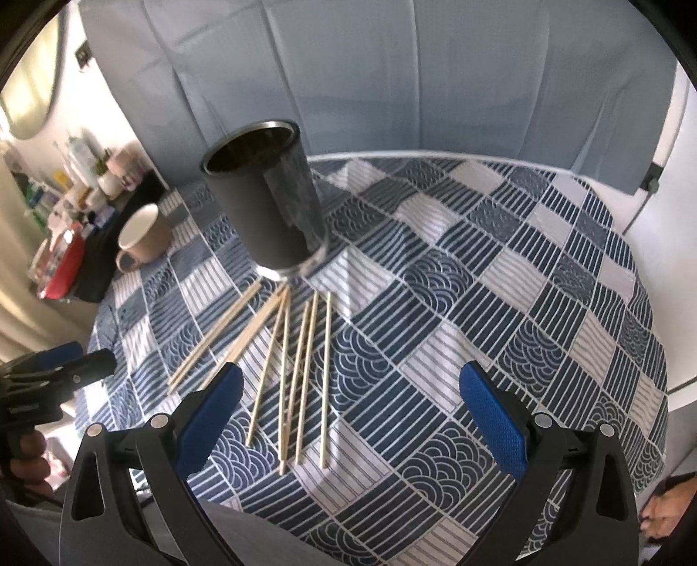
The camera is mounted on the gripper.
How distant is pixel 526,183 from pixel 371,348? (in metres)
0.397 metres
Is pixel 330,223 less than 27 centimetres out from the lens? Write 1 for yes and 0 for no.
0
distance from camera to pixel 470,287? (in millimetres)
293 millimetres
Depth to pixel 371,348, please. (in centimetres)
27.3 centimetres
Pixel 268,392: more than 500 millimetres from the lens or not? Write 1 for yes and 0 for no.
0
